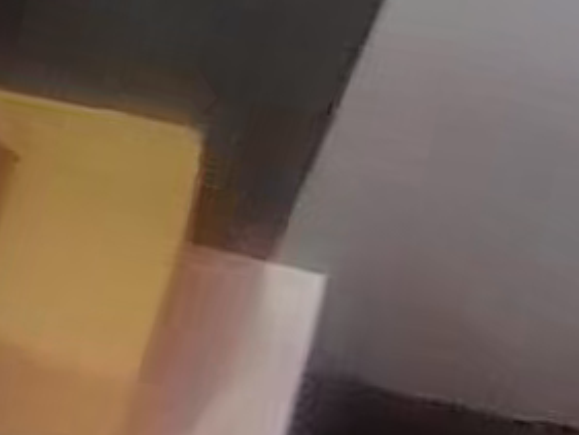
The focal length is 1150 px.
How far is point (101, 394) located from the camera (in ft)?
1.647

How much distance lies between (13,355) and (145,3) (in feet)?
0.736

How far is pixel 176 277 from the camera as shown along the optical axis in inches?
20.28

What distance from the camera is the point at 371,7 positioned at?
63.8 cm

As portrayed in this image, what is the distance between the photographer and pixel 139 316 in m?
0.515

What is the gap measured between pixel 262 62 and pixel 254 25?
21 millimetres

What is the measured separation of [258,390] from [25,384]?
102 millimetres

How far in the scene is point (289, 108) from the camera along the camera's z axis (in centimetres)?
64.0

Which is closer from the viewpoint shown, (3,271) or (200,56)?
(3,271)

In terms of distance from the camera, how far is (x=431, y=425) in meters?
0.669

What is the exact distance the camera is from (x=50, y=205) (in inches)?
20.32

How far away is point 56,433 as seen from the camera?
0.491 m

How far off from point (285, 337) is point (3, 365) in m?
0.125

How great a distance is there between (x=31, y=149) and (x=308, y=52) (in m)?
0.186

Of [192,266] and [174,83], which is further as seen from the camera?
[174,83]

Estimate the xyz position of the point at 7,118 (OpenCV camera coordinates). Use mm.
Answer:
(-127, -45, 510)

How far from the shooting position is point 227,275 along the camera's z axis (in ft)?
1.687

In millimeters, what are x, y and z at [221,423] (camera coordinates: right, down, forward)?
(-30, 90, 499)

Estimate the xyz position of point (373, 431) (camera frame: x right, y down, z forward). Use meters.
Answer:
(0.048, 0.123, 0.665)

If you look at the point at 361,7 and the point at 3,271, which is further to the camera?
the point at 361,7

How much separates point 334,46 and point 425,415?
21.7 centimetres
